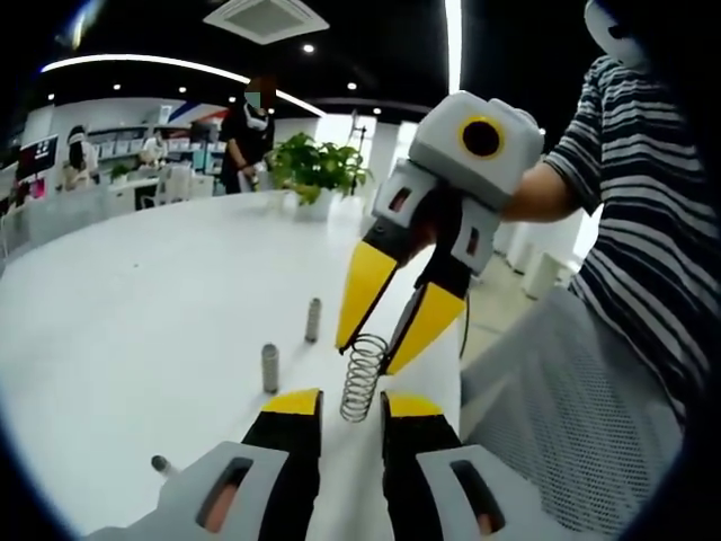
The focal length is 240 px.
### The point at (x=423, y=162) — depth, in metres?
0.147 m, roughly.

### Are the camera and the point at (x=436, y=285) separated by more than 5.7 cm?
Yes

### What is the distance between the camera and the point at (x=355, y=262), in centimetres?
Approximately 10.7 cm.

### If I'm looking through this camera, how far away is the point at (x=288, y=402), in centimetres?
About 8.5 cm from the camera.

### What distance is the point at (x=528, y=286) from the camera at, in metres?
About 2.988 m from the camera.

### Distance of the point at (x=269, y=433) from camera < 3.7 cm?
No

